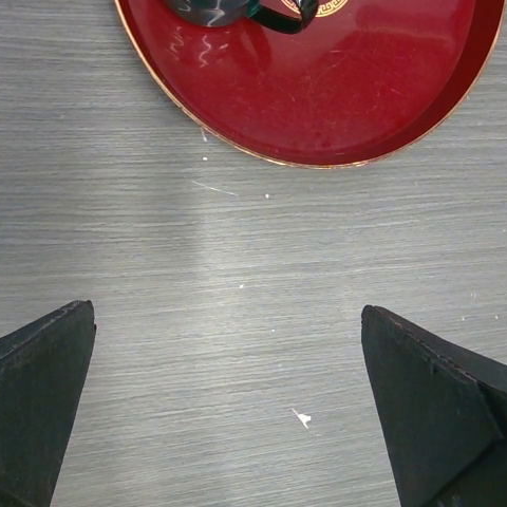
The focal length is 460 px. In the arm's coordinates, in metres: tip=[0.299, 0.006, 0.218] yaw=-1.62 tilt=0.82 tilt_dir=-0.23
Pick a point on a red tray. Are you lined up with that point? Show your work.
Red tray: at (319, 97)
Going straight down, the gripper lands at: (179, 262)
Error right in the image ≈ 0.107 m
Error up in the image ≈ 0.126 m
Image right, in the arm's axes = (cos(yaw), sin(yaw)) = (cos(-1.62), sin(-1.62)) = (-0.049, -0.999)
Image up, in the arm's axes = (-sin(yaw), cos(yaw)) = (0.999, -0.049)
Move = error right × image right + error up × image up = 0.107 × (-0.049, -0.999) + 0.126 × (0.999, -0.049) = (0.121, -0.113) m
New position = tip + move = (0.299, 0.006) + (0.121, -0.113) = (0.420, -0.107) m
Distance to move = √(0.121² + (-0.113)²) = 0.166 m
Lined up (within 0.02 m)? 0.166 ≥ 0.02, so no
